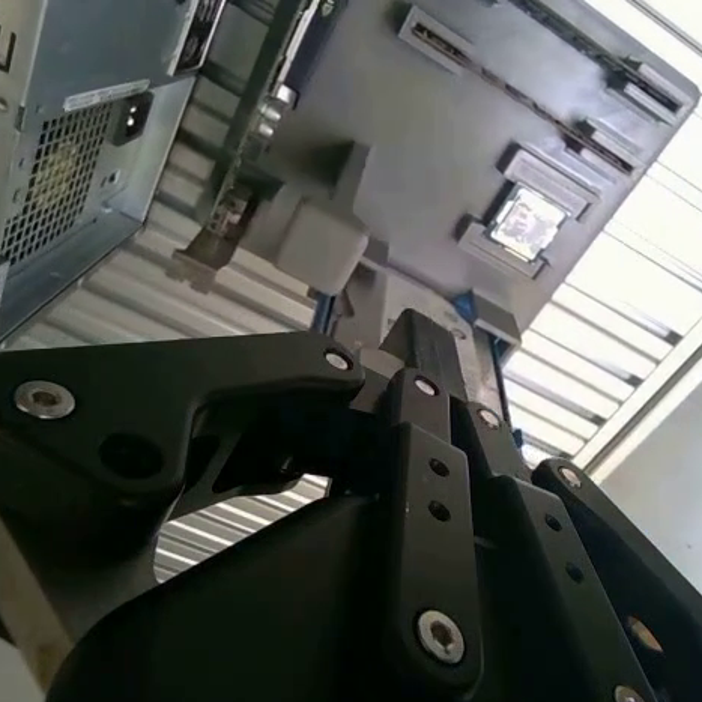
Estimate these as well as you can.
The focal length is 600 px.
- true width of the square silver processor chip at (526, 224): 3.5 cm
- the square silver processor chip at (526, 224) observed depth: 33.9 cm
